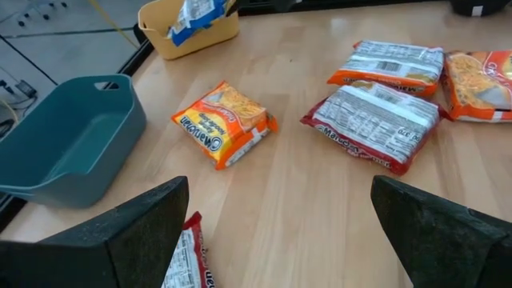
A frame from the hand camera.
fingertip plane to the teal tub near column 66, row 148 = 0.290 meters
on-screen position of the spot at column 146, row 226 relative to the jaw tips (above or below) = below
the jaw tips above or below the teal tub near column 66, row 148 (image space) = below
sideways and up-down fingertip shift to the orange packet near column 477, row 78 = right 0.254 meters / up 0.027 meters
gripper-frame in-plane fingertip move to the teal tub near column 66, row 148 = left 0.319 meters / down 0.089 meters
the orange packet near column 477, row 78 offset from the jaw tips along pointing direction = 0.224 meters
